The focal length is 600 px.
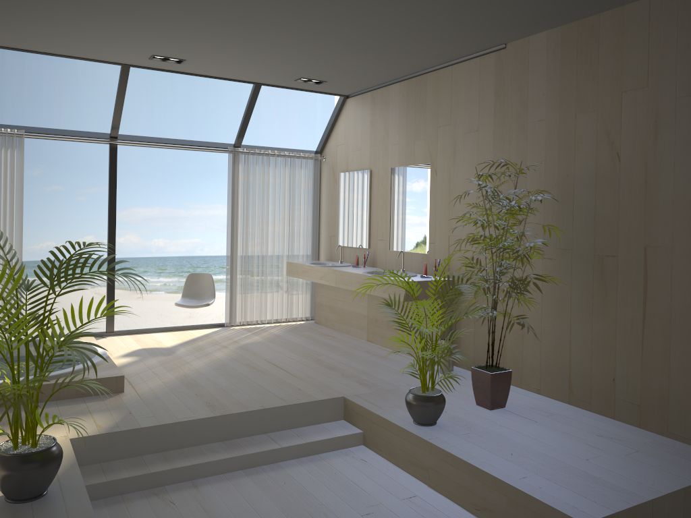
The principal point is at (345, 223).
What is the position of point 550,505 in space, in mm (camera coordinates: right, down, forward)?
(947, 1301, 2752)

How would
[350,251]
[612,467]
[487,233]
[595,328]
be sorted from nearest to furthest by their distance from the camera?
[612,467] → [595,328] → [487,233] → [350,251]

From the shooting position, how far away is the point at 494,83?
498 centimetres

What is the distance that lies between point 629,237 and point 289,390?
2.63 metres

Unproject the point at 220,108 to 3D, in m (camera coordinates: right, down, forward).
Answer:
(-3.56, -3.27, 16.97)

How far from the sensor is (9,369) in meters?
2.69

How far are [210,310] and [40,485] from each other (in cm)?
1455

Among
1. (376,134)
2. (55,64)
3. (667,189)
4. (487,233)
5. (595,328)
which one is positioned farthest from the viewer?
(55,64)

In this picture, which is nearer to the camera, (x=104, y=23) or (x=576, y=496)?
(x=576, y=496)

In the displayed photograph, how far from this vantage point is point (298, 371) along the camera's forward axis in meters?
5.04

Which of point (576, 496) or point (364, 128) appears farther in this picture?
point (364, 128)

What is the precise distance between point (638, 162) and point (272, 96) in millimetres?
14442

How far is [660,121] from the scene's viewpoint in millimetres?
3732

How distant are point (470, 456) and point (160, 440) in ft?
6.17

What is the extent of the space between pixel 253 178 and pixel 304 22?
114 inches

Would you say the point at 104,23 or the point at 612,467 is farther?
the point at 104,23

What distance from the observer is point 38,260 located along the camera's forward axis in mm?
15184

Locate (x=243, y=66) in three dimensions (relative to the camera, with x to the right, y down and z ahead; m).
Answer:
(-0.98, -1.52, 5.78)

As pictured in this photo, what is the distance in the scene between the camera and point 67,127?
15481 mm

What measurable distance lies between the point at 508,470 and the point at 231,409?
73.3 inches

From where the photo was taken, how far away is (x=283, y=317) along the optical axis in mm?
7315

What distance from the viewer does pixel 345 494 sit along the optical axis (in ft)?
11.1

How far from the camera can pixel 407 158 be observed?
601 cm
